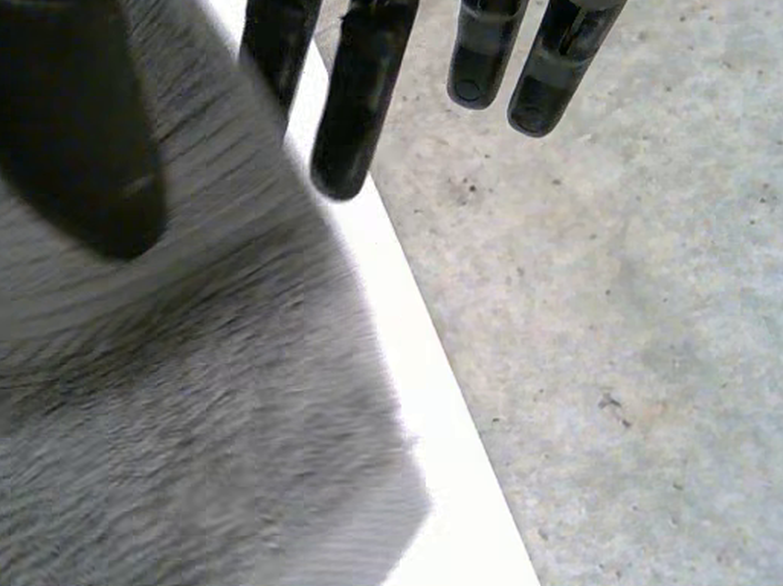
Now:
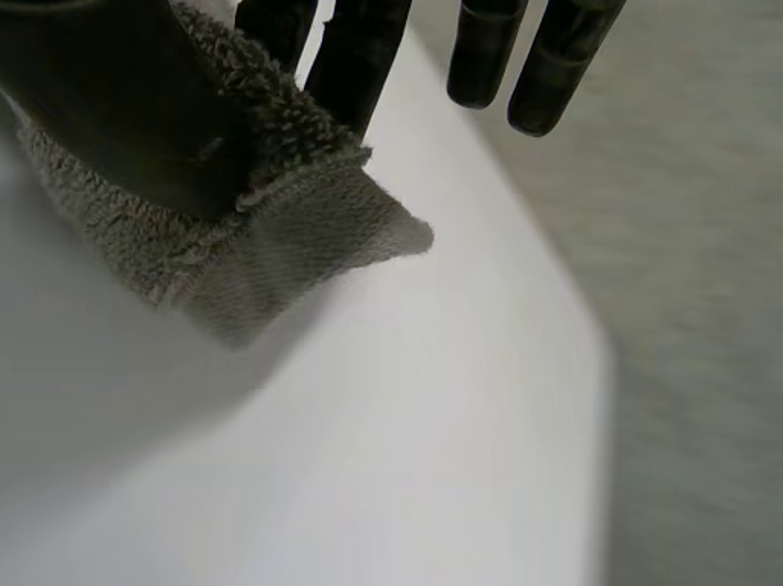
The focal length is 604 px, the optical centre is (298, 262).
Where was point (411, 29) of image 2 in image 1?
[425, 298]
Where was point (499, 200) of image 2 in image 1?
[500, 541]
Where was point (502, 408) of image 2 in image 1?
out of view
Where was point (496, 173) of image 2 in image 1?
[498, 492]
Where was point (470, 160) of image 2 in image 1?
[473, 486]
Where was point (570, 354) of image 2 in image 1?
out of view
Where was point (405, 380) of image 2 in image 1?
out of view
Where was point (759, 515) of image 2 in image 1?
out of view
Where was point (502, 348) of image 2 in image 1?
out of view
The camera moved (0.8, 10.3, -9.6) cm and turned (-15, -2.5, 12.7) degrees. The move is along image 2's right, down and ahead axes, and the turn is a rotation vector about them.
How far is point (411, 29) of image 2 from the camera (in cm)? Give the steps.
In image 1: (425, 298)
Lens distortion: small
Without the rotation = (425, 298) rotated by (15, 2.5, -12.7) degrees = (443, 106)
Shift in y = 106 - 29 = 77 px
Pixels from centre = 106 - 262 = -156 px
Depth = (focal length * move down - pixels from centre * move ahead) / shift = (604 * 10.3 - (-156) * (-9.6)) / 77 = (6221.2 - 1497.6) / 77 = 4723.6 / 77 = 61.3 cm
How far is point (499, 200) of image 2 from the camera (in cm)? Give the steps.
In image 1: (500, 541)
Lens distortion: small
Without the rotation = (500, 541) rotated by (15, 2.5, -12.7) degrees = (551, 321)
Shift in y = 321 - 200 = 121 px
Pixels from centre = 321 - 262 = 59 px
Depth = (focal length * move down - pixels from centre * move ahead) / shift = (604 * 10.3 - 59 * (-9.6)) / 121 = (6221.2 - (-566.4)) / 121 = 6787.6 / 121 = 56.1 cm
